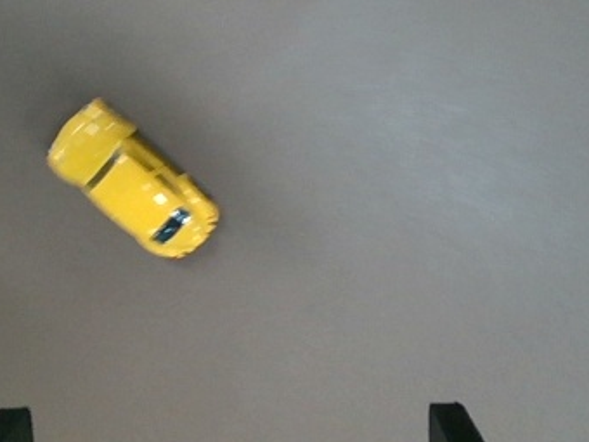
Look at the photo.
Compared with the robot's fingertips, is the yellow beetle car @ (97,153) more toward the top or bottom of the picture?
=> top
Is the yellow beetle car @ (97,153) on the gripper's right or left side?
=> left
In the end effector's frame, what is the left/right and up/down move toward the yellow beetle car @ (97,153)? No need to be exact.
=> left 8 centimeters; up 5 centimeters
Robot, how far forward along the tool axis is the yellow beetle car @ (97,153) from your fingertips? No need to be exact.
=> 20 centimeters
